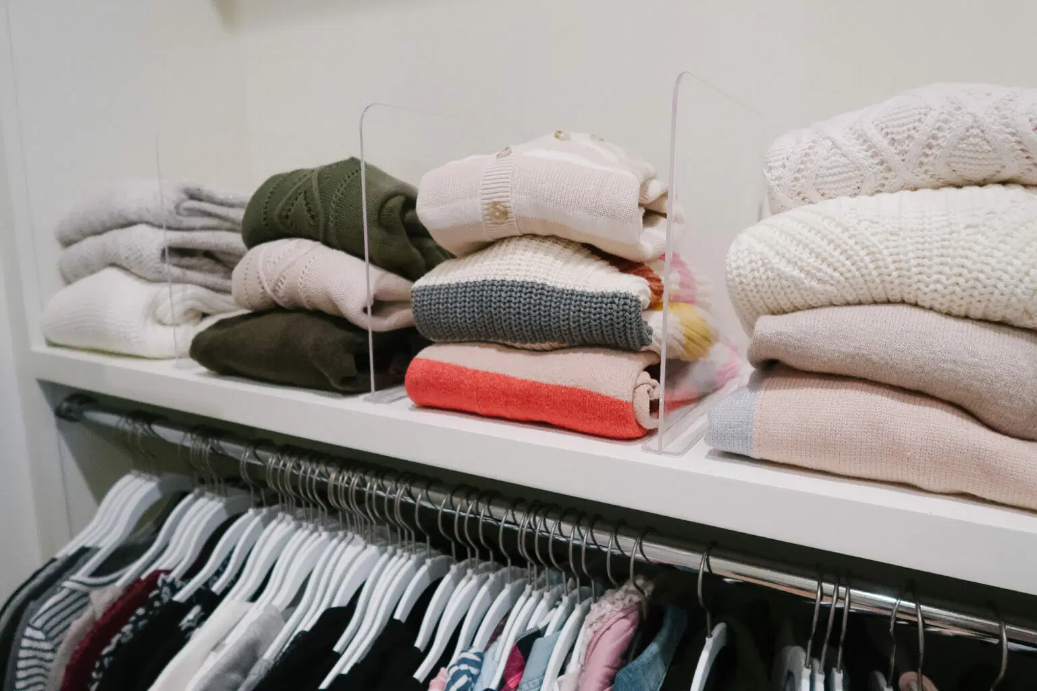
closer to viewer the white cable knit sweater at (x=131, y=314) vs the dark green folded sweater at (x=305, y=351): The dark green folded sweater.
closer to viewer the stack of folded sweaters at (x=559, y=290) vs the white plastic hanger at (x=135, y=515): The stack of folded sweaters.
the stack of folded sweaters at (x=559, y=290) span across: 28.9 cm.
